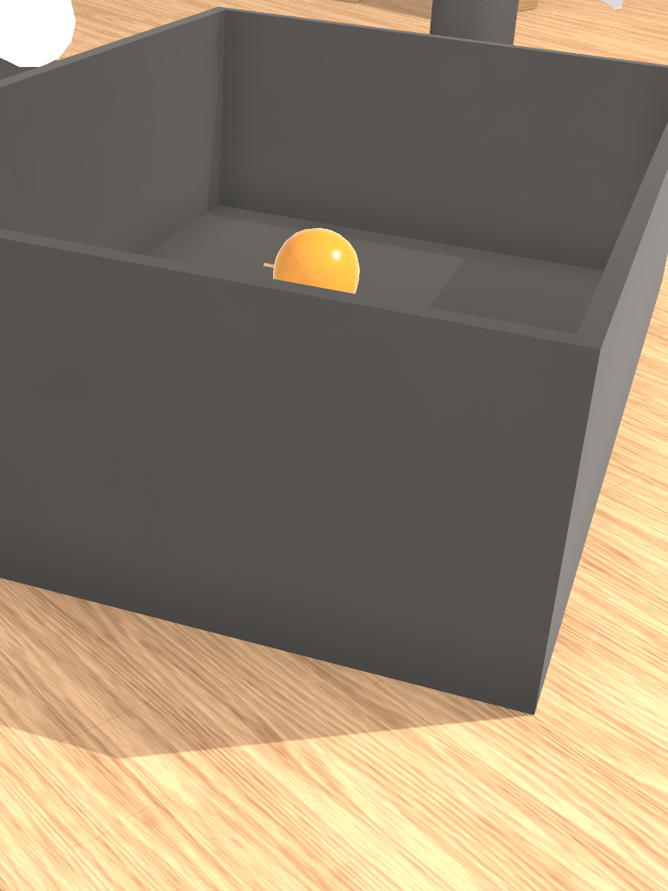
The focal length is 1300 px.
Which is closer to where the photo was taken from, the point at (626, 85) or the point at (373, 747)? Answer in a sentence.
From the camera's viewpoint, the closer of the point at (626, 85) and the point at (373, 747) is the point at (373, 747).
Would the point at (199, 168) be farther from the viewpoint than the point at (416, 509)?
yes
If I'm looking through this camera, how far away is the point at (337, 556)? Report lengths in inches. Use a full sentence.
The camera's distance to the point at (337, 556) comes out to 21.7 inches.
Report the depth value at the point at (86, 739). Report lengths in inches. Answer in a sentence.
From where the picture was taken, the point at (86, 739) is about 20.5 inches away.
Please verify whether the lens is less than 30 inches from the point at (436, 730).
yes
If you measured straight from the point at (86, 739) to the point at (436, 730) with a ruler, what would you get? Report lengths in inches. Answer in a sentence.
Measured in 3D, the distance from the point at (86, 739) to the point at (436, 730) is 5.6 inches.
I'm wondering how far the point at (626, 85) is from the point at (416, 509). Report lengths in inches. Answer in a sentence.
distance from the point at (416, 509) to the point at (626, 85) is roughly 23.4 inches
